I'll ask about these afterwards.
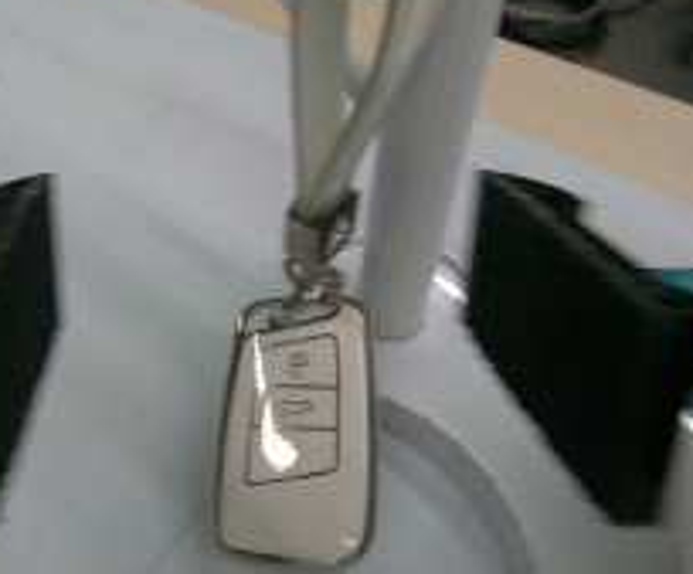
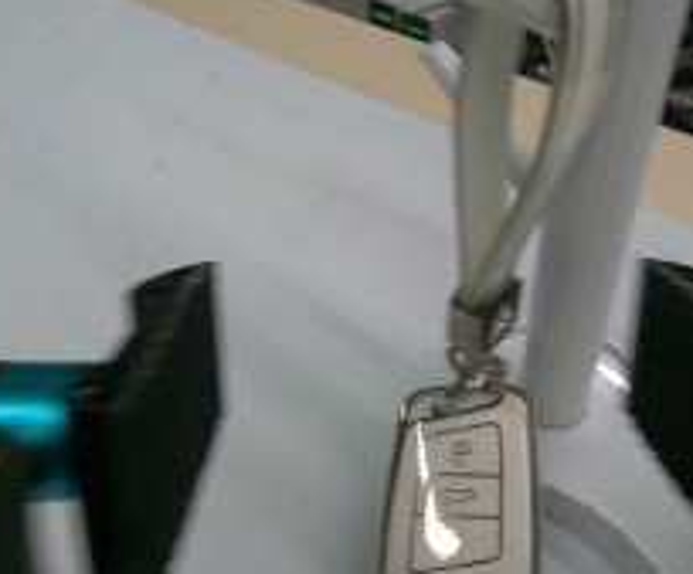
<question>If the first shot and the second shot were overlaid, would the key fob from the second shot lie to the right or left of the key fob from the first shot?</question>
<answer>Right</answer>
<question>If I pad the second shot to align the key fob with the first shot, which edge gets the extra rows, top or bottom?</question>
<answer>Bottom</answer>
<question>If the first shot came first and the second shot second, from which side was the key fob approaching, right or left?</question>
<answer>Left</answer>
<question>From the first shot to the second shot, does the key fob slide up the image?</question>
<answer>No</answer>
